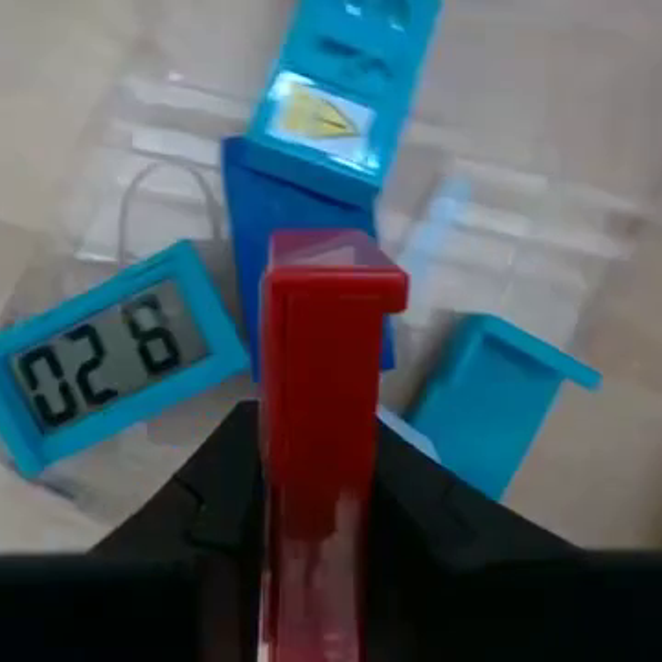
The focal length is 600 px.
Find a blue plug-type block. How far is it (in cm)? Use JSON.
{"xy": [333, 107], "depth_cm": 13.3}
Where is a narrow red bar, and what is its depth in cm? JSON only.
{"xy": [333, 284], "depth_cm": 6.5}
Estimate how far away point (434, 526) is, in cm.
6.3
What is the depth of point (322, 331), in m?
0.07
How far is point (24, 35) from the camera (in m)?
0.15
